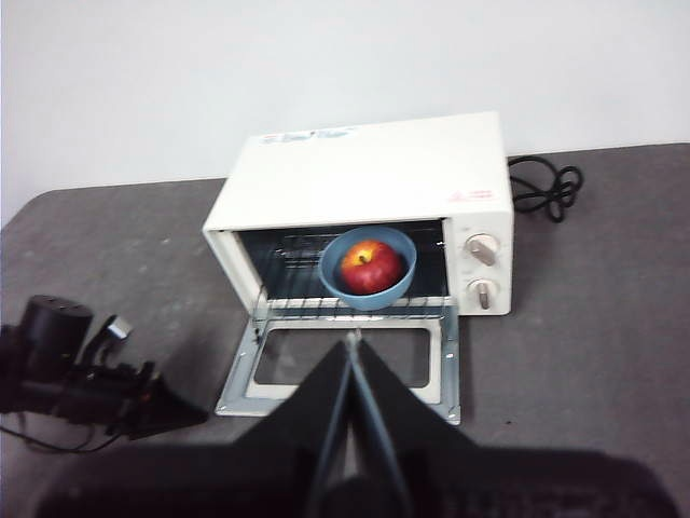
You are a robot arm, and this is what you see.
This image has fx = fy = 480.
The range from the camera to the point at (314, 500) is 7 cm.
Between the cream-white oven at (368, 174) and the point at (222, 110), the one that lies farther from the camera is the point at (222, 110).
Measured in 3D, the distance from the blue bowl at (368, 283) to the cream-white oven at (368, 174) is 14 cm.
